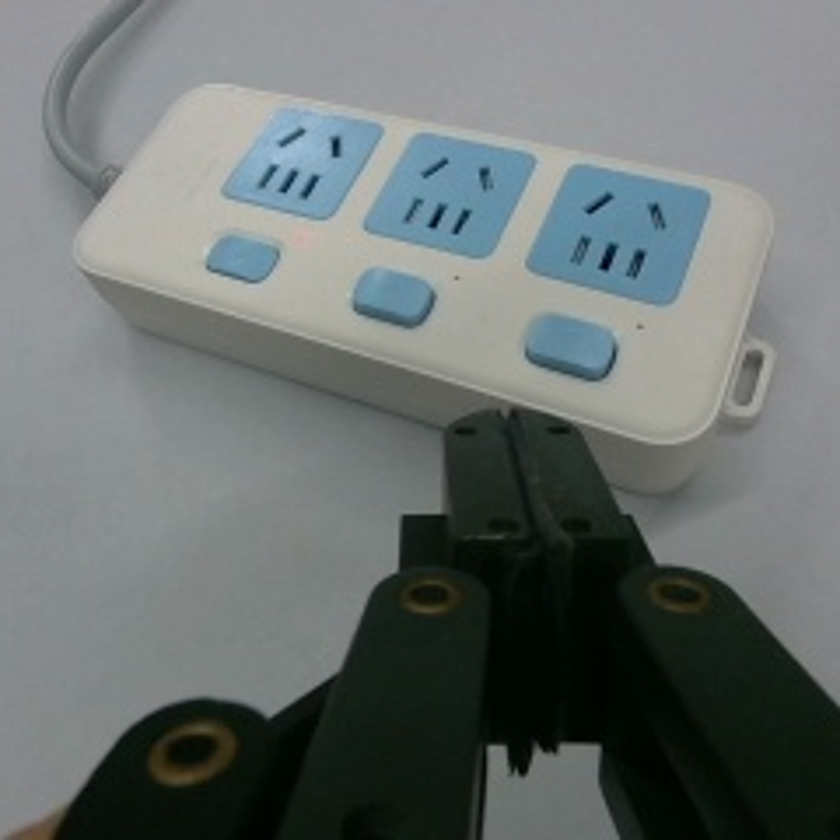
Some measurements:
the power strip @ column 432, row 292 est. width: 7.2 cm
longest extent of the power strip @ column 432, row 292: 17.4 cm
